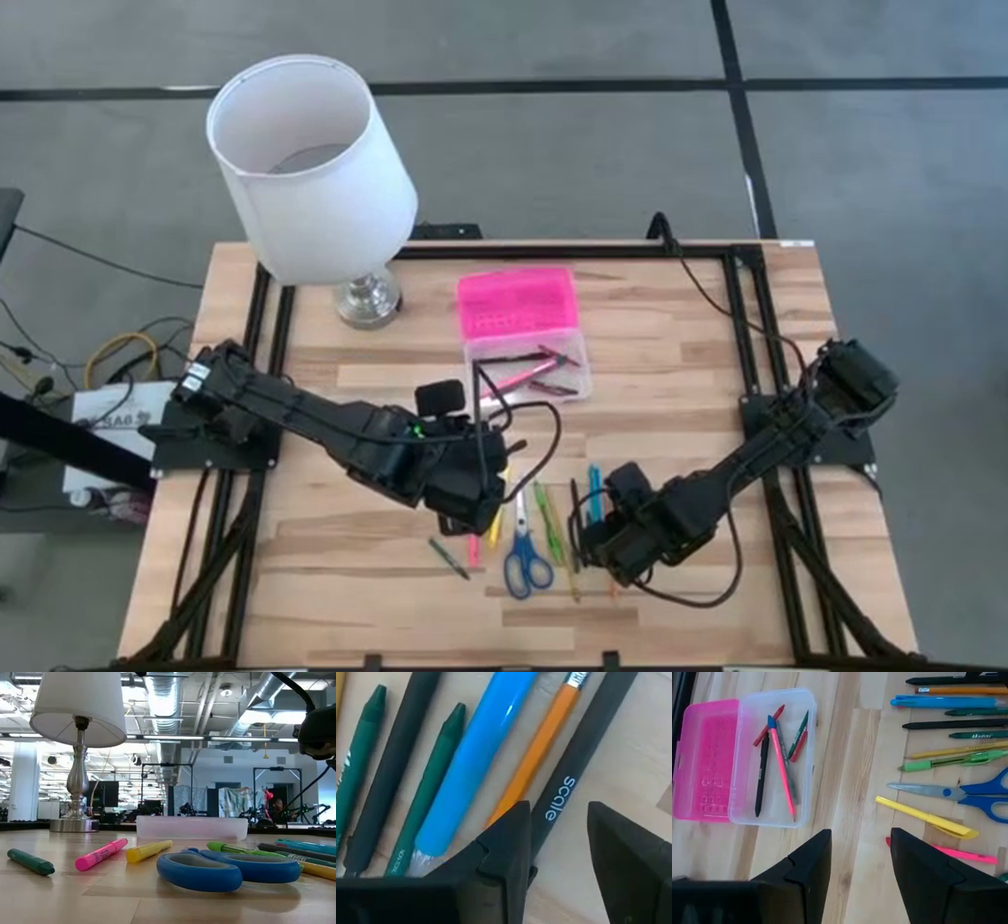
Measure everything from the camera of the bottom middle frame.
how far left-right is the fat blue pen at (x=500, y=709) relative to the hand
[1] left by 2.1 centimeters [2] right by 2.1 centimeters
[1] left by 2.1 centimeters
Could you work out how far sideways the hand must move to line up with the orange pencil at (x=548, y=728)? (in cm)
Left by 0.3 centimeters
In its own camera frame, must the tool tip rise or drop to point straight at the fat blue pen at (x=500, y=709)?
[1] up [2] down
[1] up
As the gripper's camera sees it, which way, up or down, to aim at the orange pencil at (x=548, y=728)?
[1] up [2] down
[1] up
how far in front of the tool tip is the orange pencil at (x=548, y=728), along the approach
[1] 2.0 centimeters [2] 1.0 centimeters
[1] 2.0 centimeters
